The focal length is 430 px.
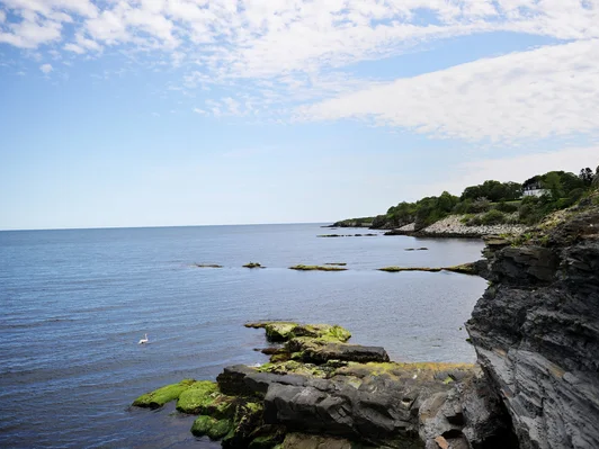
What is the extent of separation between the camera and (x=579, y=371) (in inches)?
441

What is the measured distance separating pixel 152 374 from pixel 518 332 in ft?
81.2

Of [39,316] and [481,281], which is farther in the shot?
[481,281]

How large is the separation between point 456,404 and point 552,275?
21.6 ft

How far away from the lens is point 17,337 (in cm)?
3971

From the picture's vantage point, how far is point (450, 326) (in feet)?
133

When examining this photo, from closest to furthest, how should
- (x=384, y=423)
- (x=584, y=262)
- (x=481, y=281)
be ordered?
1. (x=584, y=262)
2. (x=384, y=423)
3. (x=481, y=281)

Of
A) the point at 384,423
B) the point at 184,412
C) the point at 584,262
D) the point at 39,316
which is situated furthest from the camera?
the point at 39,316

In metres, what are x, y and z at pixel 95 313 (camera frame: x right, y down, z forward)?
(-24.17, 10.53, 49.92)

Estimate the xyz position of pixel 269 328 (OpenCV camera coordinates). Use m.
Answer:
(-2.77, 9.55, 39.26)

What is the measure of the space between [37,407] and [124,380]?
17.6 ft

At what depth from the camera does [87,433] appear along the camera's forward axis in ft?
73.7

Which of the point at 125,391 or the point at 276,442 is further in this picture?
the point at 125,391

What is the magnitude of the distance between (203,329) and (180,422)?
19284 mm

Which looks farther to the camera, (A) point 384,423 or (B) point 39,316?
(B) point 39,316

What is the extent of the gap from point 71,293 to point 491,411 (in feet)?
210

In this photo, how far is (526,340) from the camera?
14344 mm

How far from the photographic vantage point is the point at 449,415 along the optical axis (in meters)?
16.8

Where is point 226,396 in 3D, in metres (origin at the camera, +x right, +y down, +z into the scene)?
(-4.22, 9.98, 24.63)

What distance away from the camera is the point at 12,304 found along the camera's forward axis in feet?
179

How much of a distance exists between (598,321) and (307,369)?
1910 cm

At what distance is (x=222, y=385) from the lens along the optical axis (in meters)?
25.7

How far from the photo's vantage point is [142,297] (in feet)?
196
